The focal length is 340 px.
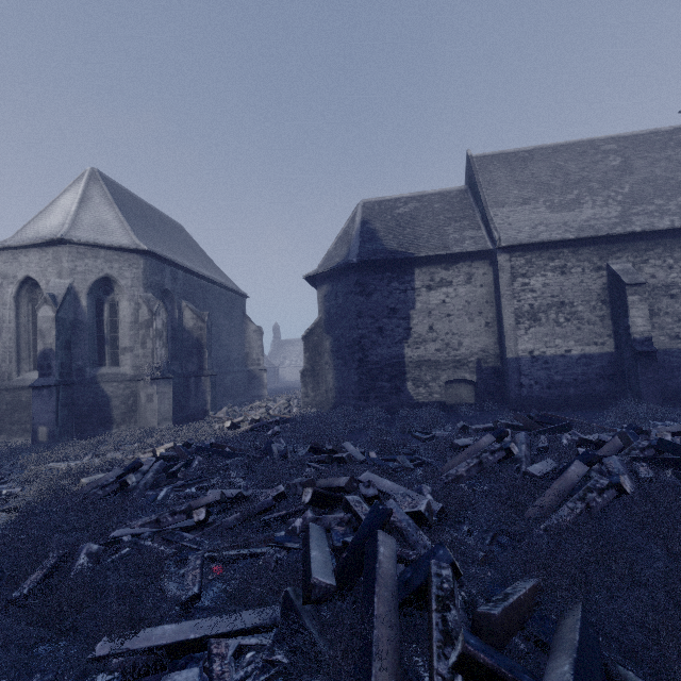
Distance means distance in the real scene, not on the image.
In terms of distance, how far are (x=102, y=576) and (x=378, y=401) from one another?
12.6 meters

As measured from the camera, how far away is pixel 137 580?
3.59 meters

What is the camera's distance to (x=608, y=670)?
230cm

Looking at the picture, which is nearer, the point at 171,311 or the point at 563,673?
the point at 563,673

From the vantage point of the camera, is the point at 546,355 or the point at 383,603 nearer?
the point at 383,603

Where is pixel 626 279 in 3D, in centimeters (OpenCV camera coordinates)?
(1076, -231, 1283)

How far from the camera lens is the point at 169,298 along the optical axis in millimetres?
16141

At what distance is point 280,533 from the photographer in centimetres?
457

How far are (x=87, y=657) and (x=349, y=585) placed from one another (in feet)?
7.01

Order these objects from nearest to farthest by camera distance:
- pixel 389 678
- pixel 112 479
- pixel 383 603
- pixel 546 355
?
pixel 389 678
pixel 383 603
pixel 112 479
pixel 546 355

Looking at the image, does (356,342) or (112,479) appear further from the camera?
(356,342)

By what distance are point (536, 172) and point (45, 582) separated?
21.3m

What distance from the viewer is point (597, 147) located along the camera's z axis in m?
17.1

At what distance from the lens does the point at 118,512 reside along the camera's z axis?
5117 mm

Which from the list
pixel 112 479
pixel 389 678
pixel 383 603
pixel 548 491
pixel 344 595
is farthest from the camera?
pixel 112 479

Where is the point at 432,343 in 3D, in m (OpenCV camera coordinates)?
(4.13, 0.12, 15.27)

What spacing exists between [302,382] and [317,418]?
5.15m

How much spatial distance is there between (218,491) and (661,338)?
1663 cm

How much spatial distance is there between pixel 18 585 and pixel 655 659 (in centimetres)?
554

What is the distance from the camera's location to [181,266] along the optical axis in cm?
1662

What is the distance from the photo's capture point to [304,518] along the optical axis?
464 cm

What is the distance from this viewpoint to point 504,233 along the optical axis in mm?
14586

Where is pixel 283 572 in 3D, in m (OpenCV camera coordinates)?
(-0.60, 2.44, 3.57)
